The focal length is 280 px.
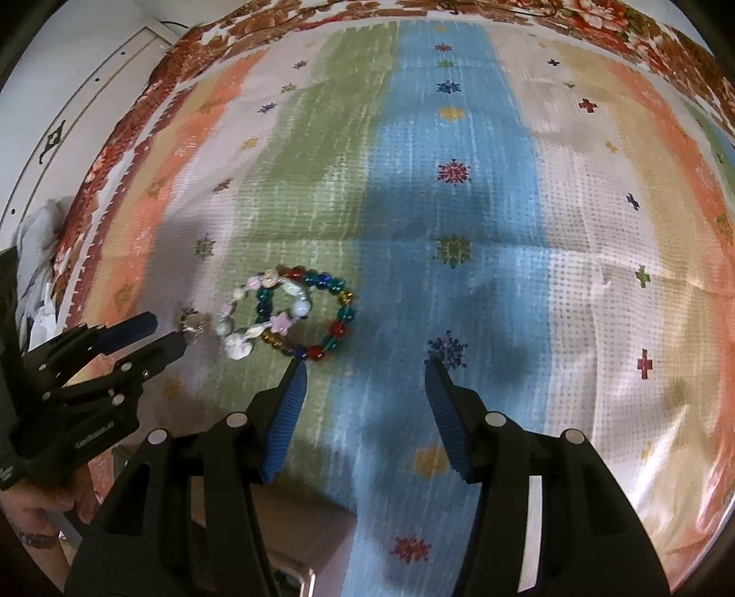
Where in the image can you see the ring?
[193, 321]

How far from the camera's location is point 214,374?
6.77 inches

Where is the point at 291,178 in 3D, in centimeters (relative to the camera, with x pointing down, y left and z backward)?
(-9.2, 5.9, -19.9)

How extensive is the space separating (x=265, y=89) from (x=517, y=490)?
0.414 meters

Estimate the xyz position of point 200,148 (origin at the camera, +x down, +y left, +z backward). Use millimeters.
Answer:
(-177, 197, -257)

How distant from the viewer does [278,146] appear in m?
0.218

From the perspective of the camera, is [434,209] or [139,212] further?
[139,212]

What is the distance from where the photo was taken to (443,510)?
0.115 metres

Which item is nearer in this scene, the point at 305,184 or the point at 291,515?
the point at 291,515

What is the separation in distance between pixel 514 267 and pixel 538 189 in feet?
0.201

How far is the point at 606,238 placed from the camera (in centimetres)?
13.3

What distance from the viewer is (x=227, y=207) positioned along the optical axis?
0.209 m

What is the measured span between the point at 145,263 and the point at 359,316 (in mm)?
238

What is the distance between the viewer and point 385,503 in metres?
0.125

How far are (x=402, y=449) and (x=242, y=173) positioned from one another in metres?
0.246

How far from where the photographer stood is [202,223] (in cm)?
21.2

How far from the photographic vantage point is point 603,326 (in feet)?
0.402

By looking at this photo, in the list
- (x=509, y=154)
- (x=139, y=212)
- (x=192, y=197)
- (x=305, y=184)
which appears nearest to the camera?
(x=509, y=154)
